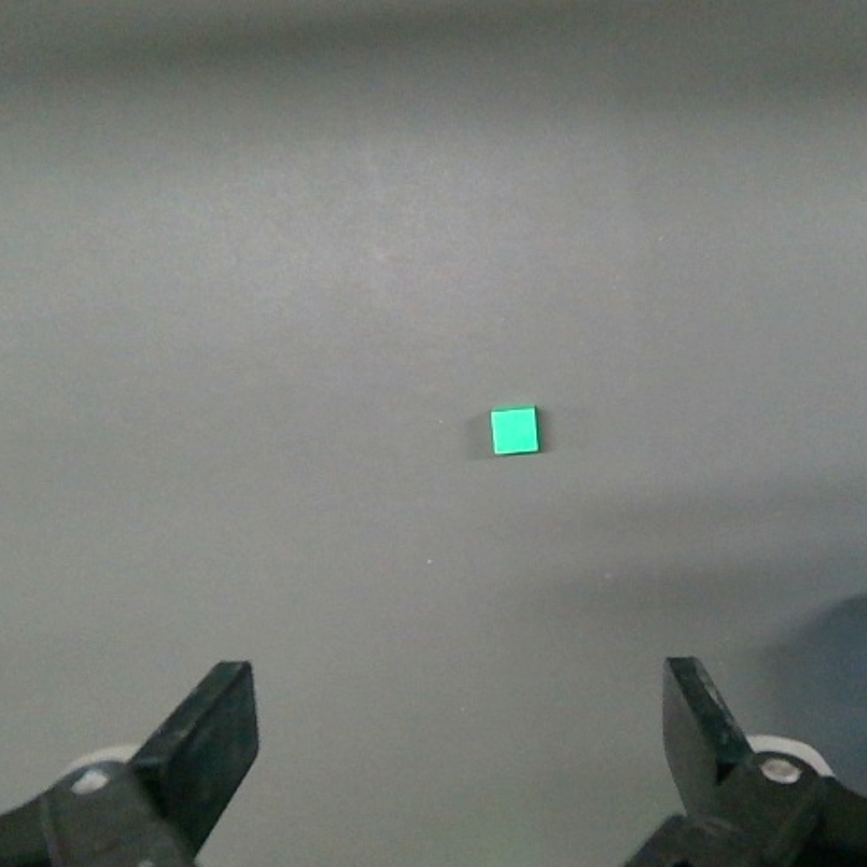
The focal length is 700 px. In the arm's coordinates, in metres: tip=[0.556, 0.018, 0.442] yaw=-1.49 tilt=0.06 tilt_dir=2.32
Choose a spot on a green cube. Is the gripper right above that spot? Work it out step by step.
Green cube: pixel (513, 423)
Spot straight below the gripper: (516, 453)
Error right in the picture ≈ -0.002 m
Error up in the picture ≈ 0.025 m
Picture right, in the arm's axes = (cos(yaw), sin(yaw)) = (cos(-1.49), sin(-1.49)) = (0.081, -0.997)
Picture up, in the arm's axes = (-sin(yaw), cos(yaw)) = (0.997, 0.081)
Move = error right × picture right + error up × picture up = -0.002 × (0.081, -0.997) + 0.025 × (0.997, 0.081) = (0.025, 0.004) m
Goal = tip + move = (0.556, 0.018) + (0.025, 0.004) = (0.581, 0.022) m
Length of the move = √(0.025² + 0.004²) = 0.025 m
Lined up (within 0.02 m)? 0.025 ≥ 0.02, so no
